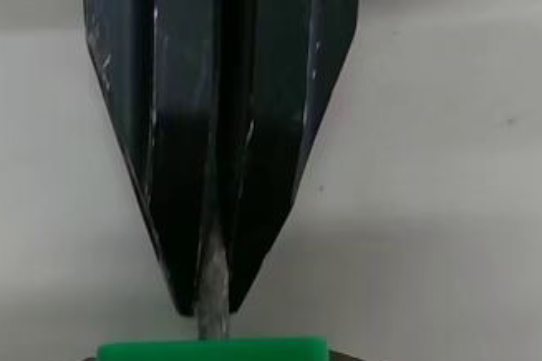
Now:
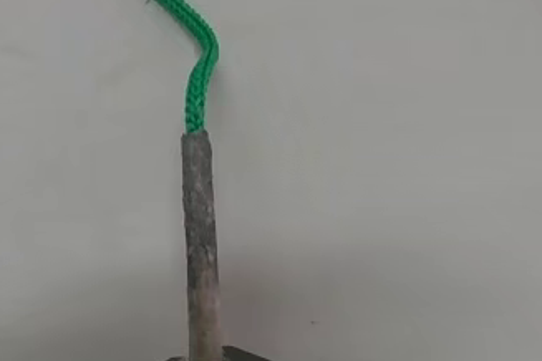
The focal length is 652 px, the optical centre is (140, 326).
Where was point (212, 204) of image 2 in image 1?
moved
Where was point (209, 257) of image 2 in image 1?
moved
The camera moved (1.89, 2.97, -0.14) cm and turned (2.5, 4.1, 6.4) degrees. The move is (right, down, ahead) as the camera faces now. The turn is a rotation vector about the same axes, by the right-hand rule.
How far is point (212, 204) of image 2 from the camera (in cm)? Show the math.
Match in image 1: it moved, so can't triangulate
Estimated depth ≈ 10.1 cm
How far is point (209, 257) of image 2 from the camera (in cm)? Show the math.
Match in image 1: it moved, so can't triangulate
Estimated depth ≈ 10.1 cm
